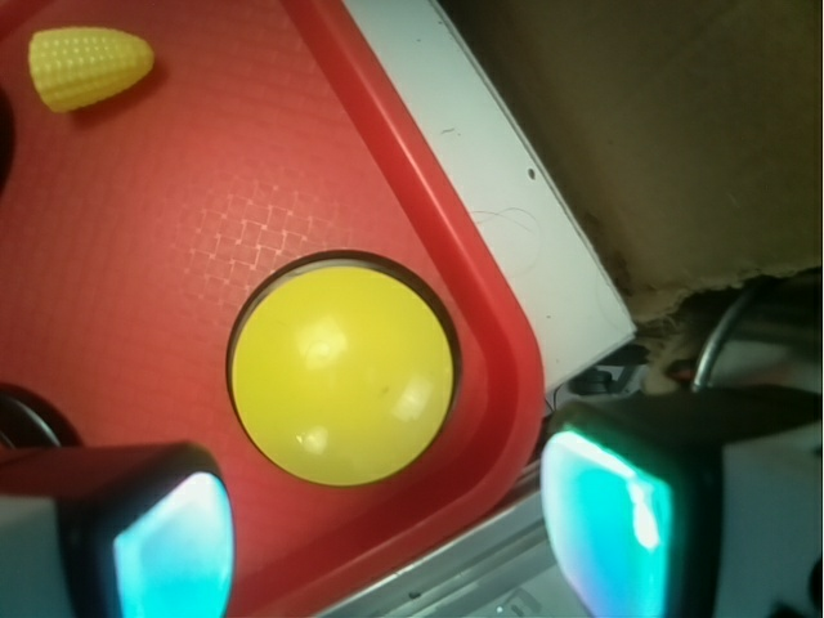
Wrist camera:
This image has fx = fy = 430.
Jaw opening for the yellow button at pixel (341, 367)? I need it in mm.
68 mm.

